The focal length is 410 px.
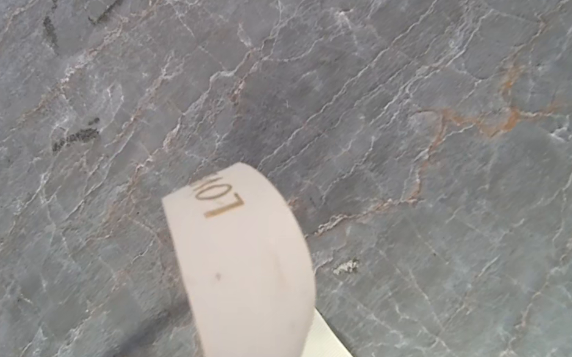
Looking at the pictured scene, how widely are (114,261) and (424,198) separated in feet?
0.475

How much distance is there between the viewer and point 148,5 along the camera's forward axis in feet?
0.661

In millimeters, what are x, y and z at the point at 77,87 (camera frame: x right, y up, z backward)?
(-106, 43, -203)

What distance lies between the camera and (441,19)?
0.604 ft

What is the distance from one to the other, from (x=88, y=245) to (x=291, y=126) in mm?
112

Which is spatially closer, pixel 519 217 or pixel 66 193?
pixel 519 217

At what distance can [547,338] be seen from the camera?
16.9 centimetres

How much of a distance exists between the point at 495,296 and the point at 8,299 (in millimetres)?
226

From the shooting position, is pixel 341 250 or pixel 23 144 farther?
pixel 23 144

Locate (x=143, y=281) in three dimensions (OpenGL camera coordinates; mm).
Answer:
(-68, -46, -190)

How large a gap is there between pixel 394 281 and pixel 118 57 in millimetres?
164

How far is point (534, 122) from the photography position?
176 mm

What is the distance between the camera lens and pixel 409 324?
0.175m

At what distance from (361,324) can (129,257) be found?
0.110 meters

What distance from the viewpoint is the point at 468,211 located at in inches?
6.93

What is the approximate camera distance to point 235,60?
194 millimetres

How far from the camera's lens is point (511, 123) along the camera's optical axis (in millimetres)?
177

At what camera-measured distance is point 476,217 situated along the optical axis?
17.6 cm

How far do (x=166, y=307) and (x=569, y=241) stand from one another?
0.172 metres

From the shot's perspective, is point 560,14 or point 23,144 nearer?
point 560,14

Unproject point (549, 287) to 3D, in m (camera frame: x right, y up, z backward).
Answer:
(0.105, -0.041, -0.170)
